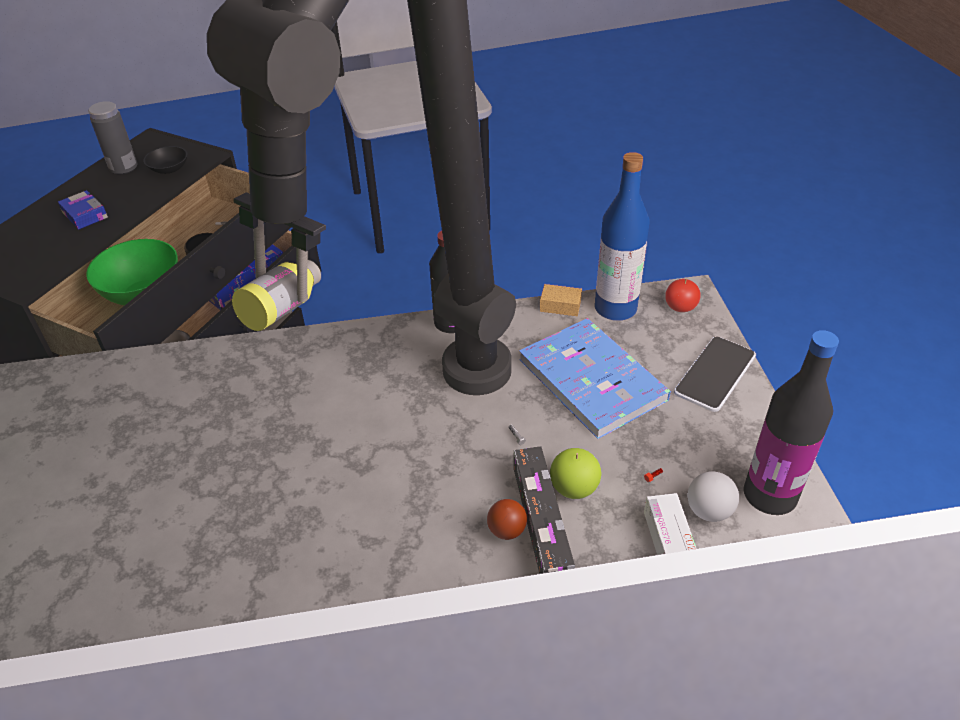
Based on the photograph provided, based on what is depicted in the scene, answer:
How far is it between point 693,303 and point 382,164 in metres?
2.081

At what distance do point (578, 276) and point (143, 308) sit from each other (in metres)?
1.489

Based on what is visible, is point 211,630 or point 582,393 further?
point 582,393

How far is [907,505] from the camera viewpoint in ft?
6.900

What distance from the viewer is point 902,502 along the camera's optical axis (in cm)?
211.0

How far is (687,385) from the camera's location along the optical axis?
4.469 feet

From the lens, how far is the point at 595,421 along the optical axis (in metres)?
1.294

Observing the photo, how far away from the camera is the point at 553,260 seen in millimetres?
2840

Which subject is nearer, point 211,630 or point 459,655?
point 211,630

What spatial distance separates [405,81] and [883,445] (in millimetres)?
1819

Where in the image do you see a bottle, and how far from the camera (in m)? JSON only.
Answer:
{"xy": [623, 246], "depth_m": 1.378}

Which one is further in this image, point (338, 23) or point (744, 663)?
point (338, 23)

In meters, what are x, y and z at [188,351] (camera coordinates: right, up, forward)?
(-0.499, 0.015, 1.458)

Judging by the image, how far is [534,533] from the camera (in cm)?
112.7

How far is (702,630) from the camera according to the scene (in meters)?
0.676

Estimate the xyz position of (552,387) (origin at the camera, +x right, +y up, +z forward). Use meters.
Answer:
(0.116, -0.044, 1.363)

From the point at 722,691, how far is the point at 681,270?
2149 mm

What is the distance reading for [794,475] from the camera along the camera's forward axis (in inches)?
44.40

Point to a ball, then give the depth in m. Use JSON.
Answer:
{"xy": [713, 496], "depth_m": 1.141}
